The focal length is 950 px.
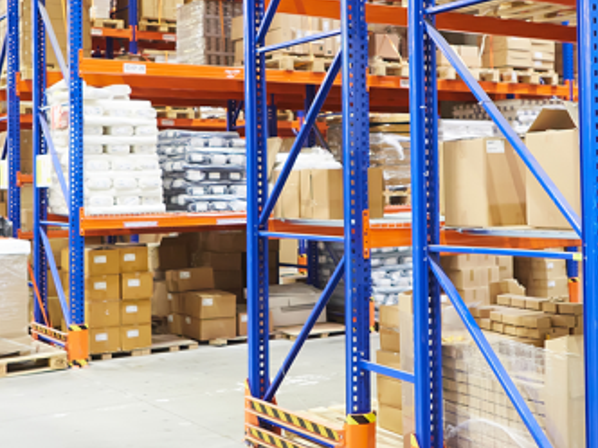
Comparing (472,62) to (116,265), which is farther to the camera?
(472,62)

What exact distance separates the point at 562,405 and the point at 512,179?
3.34 ft

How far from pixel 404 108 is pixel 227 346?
14.5 feet

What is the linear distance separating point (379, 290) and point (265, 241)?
151 inches

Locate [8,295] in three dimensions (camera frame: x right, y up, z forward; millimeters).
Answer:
(-2420, -592, 7995)

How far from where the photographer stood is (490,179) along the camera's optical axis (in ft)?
14.0

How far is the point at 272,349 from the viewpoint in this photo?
9.19m

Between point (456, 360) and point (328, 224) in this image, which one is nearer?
point (456, 360)

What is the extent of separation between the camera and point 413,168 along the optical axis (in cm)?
450

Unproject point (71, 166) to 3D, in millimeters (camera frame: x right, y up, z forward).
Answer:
(-2012, 515, 8392)

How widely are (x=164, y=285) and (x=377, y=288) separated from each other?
2.21 metres

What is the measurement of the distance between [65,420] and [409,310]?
2810mm

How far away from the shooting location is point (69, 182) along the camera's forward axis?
8.47 m

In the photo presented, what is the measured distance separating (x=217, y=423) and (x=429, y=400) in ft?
7.22

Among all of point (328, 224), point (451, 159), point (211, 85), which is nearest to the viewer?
point (451, 159)

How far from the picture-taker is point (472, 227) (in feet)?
14.3

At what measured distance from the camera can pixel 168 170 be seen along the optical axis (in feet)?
31.2

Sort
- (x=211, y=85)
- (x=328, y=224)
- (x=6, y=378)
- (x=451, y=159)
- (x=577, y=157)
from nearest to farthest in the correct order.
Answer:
(x=577, y=157) < (x=451, y=159) < (x=328, y=224) < (x=6, y=378) < (x=211, y=85)

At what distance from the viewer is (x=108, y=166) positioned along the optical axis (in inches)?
341

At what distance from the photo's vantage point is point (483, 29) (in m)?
6.29

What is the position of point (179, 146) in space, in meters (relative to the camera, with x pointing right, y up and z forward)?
(-1.21, 0.79, 9.56)

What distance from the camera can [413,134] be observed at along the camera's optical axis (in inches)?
174

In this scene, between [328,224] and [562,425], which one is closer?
[562,425]
